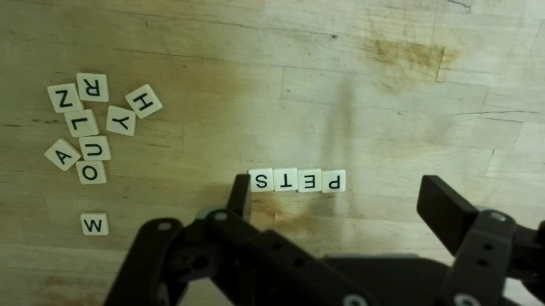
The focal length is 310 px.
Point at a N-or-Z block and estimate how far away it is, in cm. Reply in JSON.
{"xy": [65, 98], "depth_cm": 21.5}
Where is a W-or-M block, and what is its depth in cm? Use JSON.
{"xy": [94, 224], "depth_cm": 25.0}
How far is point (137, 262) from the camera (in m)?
0.090
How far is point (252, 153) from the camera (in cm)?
23.8
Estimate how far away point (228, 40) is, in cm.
21.0
